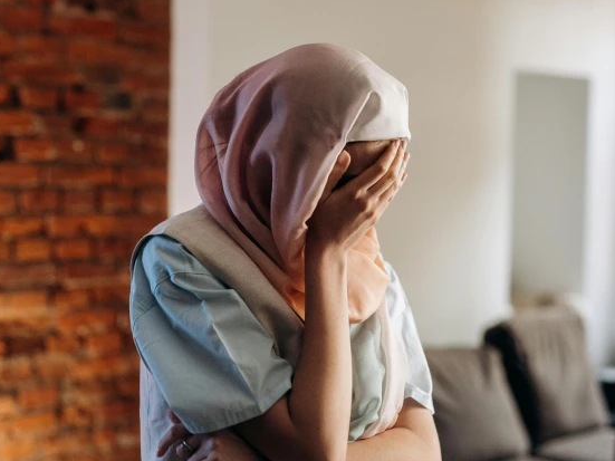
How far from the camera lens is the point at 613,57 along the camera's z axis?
438cm

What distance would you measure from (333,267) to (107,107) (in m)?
1.85

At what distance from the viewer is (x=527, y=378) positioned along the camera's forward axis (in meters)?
3.51

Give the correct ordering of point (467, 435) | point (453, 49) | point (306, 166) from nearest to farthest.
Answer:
point (306, 166), point (467, 435), point (453, 49)

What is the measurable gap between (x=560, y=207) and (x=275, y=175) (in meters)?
3.57

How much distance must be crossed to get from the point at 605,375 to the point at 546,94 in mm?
1488

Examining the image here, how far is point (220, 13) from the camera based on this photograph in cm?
288

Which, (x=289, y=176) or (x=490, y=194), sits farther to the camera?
(x=490, y=194)

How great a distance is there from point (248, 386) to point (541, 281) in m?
3.66

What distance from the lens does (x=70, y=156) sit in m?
2.65

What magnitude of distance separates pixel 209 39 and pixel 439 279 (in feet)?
5.02

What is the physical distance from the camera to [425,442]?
3.94 feet

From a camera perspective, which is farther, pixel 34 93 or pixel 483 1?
pixel 483 1

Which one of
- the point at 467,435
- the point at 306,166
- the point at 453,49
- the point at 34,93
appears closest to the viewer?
the point at 306,166

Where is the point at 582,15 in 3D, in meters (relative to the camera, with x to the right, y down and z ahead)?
(1.40, -1.10, 4.22)

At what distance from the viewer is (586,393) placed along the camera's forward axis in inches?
148

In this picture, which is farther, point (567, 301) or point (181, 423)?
point (567, 301)

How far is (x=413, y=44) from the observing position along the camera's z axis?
3506mm

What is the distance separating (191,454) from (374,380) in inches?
10.6

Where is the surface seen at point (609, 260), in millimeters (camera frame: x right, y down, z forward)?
(1619, 162, 4430)

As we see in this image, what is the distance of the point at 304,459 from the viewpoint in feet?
3.24

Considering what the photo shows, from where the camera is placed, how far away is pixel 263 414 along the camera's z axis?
100 centimetres

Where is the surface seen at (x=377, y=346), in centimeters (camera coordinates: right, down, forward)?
(10, 16, 115)
